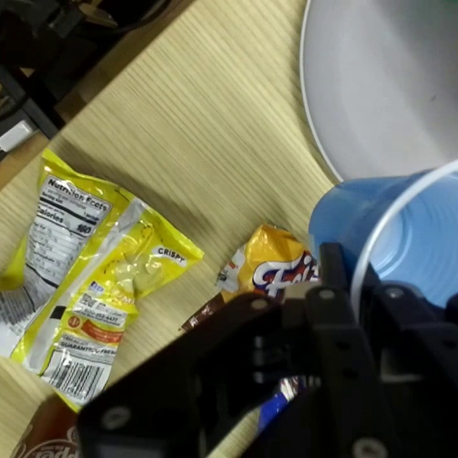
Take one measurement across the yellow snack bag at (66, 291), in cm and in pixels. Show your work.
Physical span ≈ 13.7 cm
Edge pixels: (21, 363), (130, 193)
Span in the image = √((130 − 21)² + (363 − 193)²) = 202 px
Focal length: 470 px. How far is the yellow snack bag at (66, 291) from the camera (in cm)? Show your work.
Depth = focal length × physical span / span in the image = 470 × 13.7 / 202 = 31.9 cm
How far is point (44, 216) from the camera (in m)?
0.32
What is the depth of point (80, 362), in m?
0.33
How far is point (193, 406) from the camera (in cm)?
9.1
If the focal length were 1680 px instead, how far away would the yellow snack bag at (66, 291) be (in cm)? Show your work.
Depth = focal length × physical span / span in the image = 1680 × 13.7 / 202 = 113.9 cm
